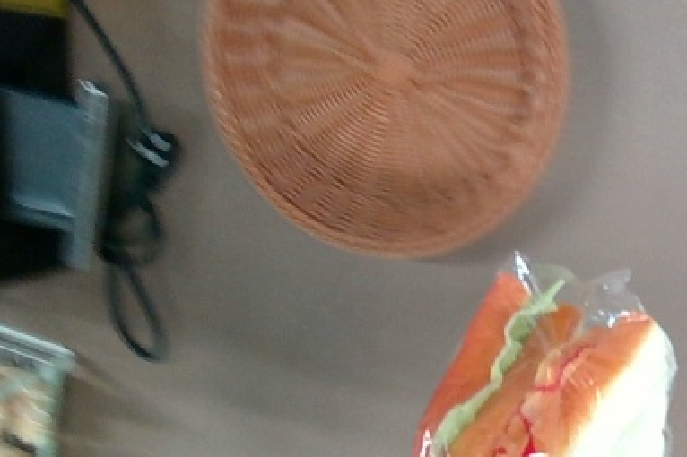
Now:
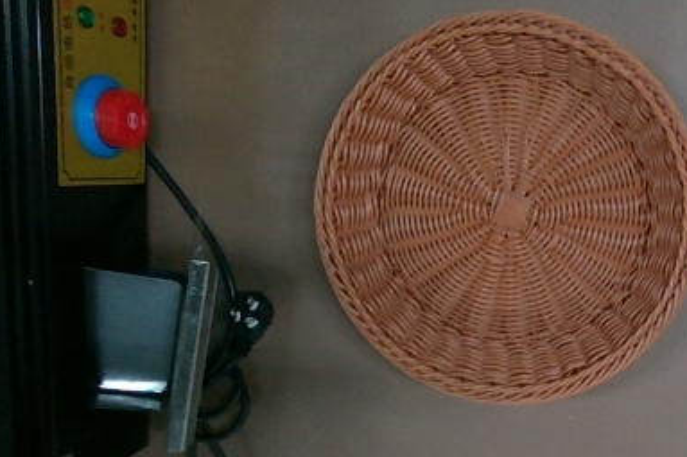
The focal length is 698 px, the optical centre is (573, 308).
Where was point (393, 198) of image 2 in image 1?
[286, 48]
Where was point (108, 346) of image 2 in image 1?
[19, 164]
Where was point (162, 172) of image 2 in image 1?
[81, 8]
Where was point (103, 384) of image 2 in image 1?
[14, 199]
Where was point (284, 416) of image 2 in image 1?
[193, 254]
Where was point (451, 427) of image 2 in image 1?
[340, 279]
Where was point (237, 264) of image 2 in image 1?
[152, 104]
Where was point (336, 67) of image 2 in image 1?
out of view
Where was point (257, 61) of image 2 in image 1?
out of view
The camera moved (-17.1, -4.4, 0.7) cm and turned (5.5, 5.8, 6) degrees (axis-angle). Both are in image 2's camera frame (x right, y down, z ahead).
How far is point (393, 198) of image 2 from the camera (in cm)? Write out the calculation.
In image 1: (286, 48)
Lens distortion: small
Without the rotation = (286, 48) rotated by (-5.5, -5.8, -6) degrees = (186, 146)
Parallax in x = 186 - 393 = -207 px
Pixels from centre = 186 - 573 = -387 px
Depth = (focal length * move right - pixels from centre * move ahead) / parallax = (698 * (-17.1) - (-387) * 0.7) / (-207) = (-11935.8 - (-270.9)) / (-207) = -11664.9 / (-207) = 56.4 cm
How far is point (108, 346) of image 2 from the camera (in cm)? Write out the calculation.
In image 1: (19, 164)
Lens distortion: small
Without the rotation = (19, 164) rotated by (-5.5, -5.8, -6) degrees = (-109, 289)
Parallax in x = -109 - 108 = -217 px
Pixels from centre = -109 - 573 = -682 px
Depth = (focal length * move right - pixels from centre * move ahead) / parallax = (698 * (-17.1) - (-682) * 0.7) / (-217) = (-11935.8 - (-477.4)) / (-217) = -11458.4 / (-217) = 52.8 cm
